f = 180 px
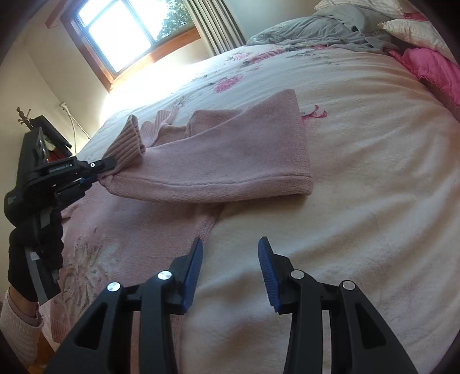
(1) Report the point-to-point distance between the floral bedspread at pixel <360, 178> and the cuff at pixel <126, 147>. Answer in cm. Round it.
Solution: 29
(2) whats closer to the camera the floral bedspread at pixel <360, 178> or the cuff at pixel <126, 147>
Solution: floral bedspread
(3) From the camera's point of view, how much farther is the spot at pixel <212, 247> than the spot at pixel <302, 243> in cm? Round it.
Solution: 3
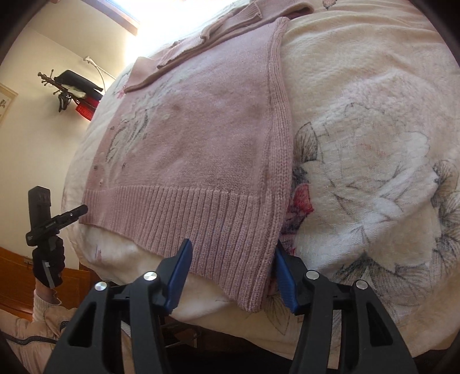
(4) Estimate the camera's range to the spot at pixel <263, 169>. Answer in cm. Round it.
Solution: 12
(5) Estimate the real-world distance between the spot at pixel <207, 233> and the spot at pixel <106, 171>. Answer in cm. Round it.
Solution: 30
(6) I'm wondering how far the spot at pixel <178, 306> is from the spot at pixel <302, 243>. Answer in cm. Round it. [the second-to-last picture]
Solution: 11
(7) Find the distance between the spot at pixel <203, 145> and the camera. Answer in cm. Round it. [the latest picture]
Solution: 17
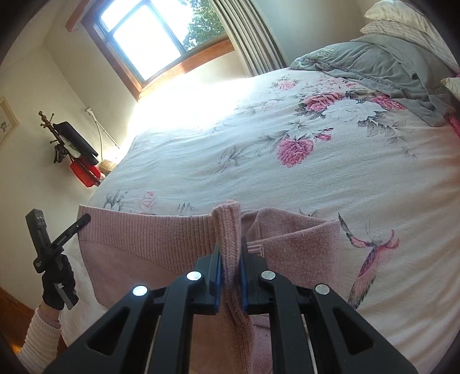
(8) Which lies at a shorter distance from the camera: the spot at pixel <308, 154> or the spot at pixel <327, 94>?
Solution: spot at pixel <308, 154>
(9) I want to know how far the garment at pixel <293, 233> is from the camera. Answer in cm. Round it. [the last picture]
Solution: 22
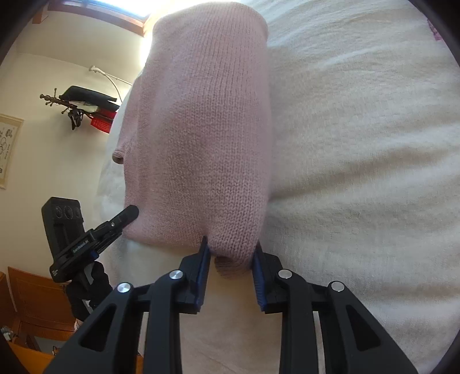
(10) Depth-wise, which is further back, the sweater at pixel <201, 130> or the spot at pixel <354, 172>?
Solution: sweater at pixel <201, 130>
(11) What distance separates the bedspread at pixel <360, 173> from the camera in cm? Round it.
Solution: 8
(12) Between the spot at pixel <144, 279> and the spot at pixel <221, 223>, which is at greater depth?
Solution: spot at pixel <144, 279>
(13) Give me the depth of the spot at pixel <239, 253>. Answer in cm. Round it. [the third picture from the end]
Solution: 12
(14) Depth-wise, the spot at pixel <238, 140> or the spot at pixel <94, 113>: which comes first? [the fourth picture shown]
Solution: spot at pixel <238, 140>
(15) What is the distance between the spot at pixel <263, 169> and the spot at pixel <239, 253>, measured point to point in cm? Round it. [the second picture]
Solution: 6
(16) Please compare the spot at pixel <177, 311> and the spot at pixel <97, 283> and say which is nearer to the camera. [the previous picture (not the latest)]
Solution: spot at pixel <177, 311>
